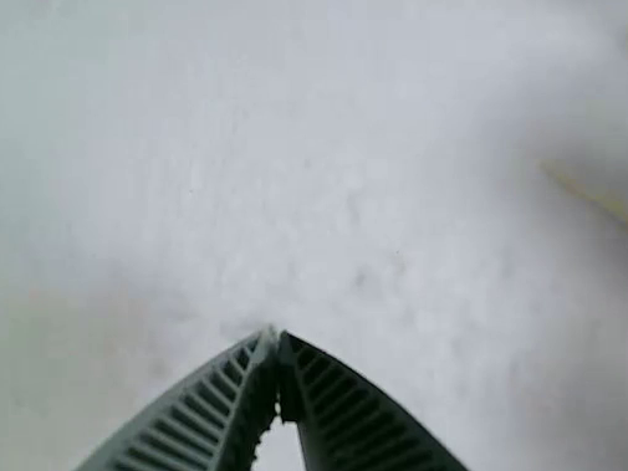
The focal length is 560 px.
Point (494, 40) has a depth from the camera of 24 cm.
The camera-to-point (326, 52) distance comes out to 24 cm.
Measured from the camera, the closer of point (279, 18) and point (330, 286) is point (330, 286).
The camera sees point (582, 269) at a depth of 21 cm.
